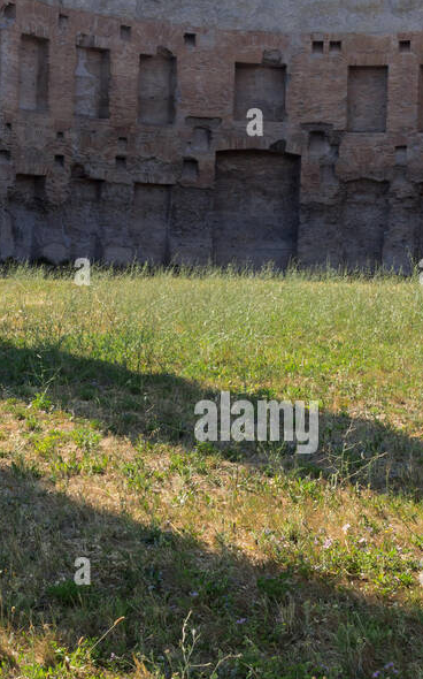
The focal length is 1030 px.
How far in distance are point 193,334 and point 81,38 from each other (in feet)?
77.6

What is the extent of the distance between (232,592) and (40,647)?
43.3 inches

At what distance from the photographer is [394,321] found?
13041 millimetres

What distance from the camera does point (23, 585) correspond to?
199 inches

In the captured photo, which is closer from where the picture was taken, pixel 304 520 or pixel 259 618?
pixel 259 618

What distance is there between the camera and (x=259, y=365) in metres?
10.2

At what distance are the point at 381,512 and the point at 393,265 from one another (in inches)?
1099

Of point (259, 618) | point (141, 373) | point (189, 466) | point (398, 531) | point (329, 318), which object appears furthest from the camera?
point (329, 318)

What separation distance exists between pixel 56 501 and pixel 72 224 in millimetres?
28009

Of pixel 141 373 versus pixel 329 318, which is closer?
pixel 141 373

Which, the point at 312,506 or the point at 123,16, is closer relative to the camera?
the point at 312,506

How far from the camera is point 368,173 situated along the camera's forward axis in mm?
34136

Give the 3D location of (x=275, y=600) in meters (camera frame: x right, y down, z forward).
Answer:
(0.31, 1.28, 4.94)

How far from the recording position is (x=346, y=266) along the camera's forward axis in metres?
33.4

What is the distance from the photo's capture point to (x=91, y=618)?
4.67 meters

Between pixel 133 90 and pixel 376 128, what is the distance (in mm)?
7942

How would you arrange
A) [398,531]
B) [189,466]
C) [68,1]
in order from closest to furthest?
[398,531]
[189,466]
[68,1]

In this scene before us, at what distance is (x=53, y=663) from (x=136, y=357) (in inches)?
245

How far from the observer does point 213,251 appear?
34.7m

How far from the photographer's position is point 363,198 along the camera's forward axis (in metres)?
34.6

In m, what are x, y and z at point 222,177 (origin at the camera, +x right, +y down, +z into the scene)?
(0.38, -5.26, 34.97)

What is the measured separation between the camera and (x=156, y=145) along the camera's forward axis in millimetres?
34100

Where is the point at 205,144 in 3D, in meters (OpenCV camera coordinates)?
(-0.18, -6.20, 34.30)
